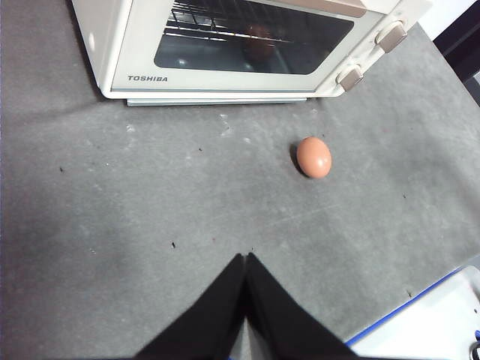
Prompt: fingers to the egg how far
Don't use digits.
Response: Thirty-five centimetres

